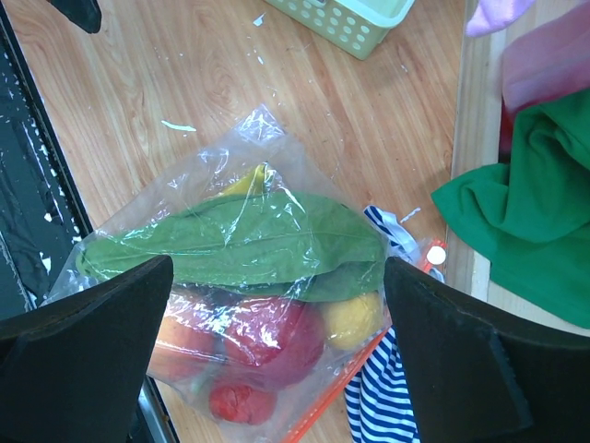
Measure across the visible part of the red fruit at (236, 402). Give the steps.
Real size ≈ 5.5 cm
Opposite edges: (209, 396), (273, 412)
Size in pixels = √((273 − 209)² + (412 − 396)²) = 66 px
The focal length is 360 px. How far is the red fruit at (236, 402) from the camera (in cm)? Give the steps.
Distance from the camera = focal length × real size / size in pixels = 360 × 5.5 / 66 = 30.0 cm
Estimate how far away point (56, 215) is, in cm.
33.5
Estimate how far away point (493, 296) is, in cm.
37.0
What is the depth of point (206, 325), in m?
0.259
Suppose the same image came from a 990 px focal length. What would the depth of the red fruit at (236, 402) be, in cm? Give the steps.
Distance from the camera = focal length × real size / size in pixels = 990 × 5.5 / 66 = 82.5 cm
